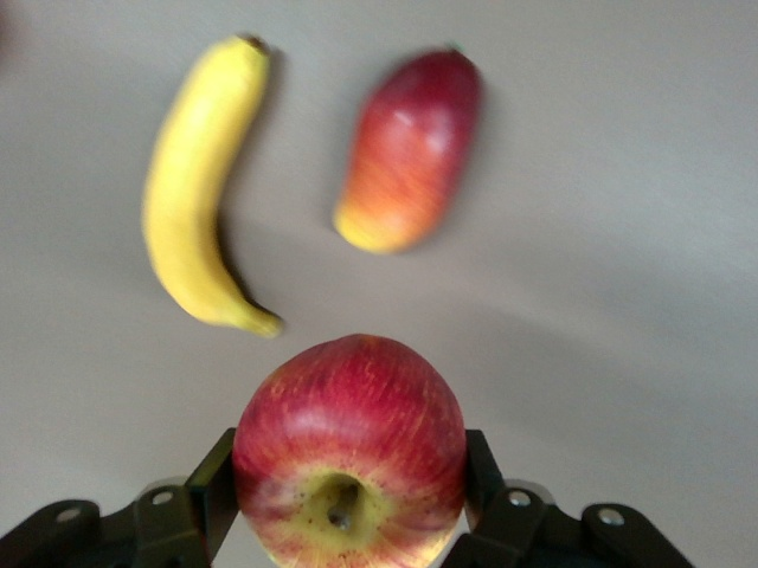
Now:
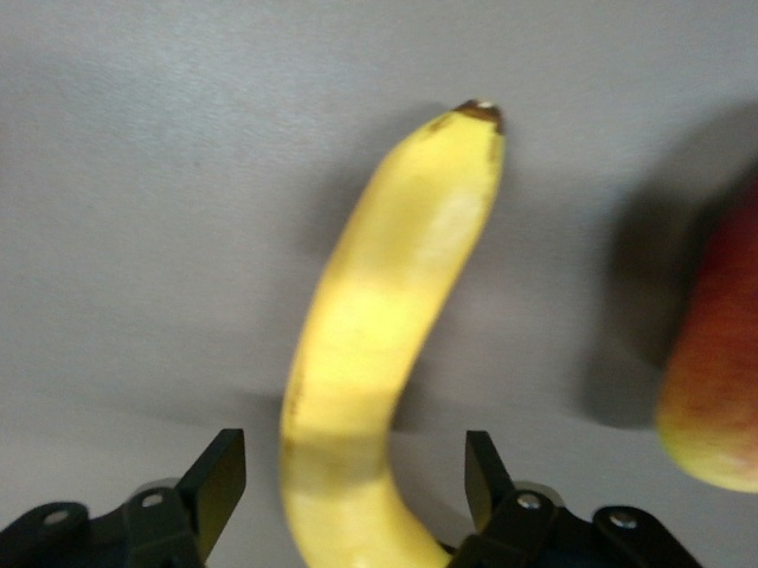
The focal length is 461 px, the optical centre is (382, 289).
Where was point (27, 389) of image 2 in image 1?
[29, 178]
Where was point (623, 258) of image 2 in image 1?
[343, 134]
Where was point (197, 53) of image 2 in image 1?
out of view
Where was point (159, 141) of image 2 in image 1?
[109, 43]
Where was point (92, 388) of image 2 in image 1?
[64, 181]
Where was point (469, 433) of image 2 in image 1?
on the gripper
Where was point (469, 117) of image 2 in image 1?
[241, 41]
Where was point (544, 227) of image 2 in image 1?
[301, 112]
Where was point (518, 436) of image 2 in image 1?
[289, 236]
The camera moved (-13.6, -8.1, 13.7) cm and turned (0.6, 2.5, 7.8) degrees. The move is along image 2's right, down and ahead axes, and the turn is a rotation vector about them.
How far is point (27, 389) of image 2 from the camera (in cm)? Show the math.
In image 1: (29, 178)
Lens distortion: small
Without the rotation = (29, 178) rotated by (-0.6, -2.5, -7.8) degrees = (-15, 231)
Shift in y = 231 − 389 = -158 px
Pixels from centre = 231 − 289 = -58 px
Depth = (focal length × move down − pixels from centre × move ahead) / shift = (461 × (-8.1) − (-58) × 13.7) / (-158) = (-3734.1 − (-794.6)) / (-158) = -2939.5 / (-158) = 18.6 cm
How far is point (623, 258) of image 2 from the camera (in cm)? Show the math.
In image 1: (343, 134)
Lens distortion: small
Without the rotation = (343, 134) rotated by (-0.6, -2.5, -7.8) degrees = (302, 147)
Shift in x = 302 − 623 = -321 px
Pixels from centre = 302 − 382 = -80 px
Depth = (focal length × move right − pixels from centre × move ahead) / shift = (461 × (-13.6) − (-80) × 13.7) / (-321) = (-6269.6 − (-1096)) / (-321) = -5173.6 / (-321) = 16.1 cm
